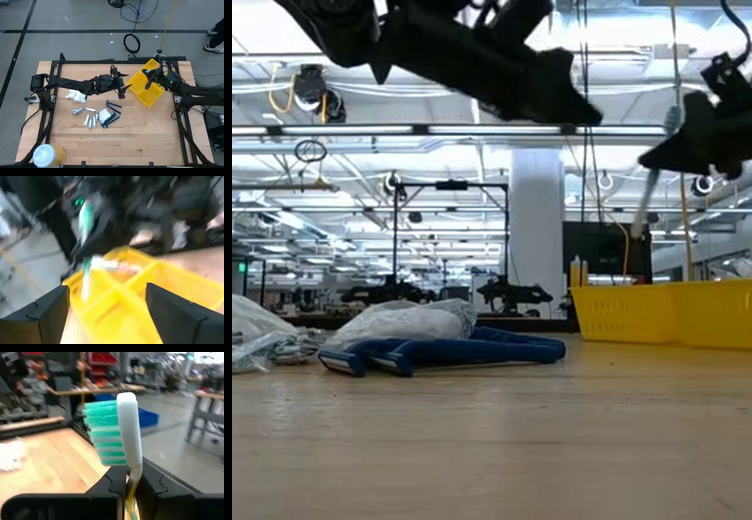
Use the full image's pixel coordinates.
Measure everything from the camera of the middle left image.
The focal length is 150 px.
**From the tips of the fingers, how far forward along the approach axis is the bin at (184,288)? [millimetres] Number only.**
185

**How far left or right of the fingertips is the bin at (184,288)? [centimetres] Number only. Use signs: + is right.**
18.5

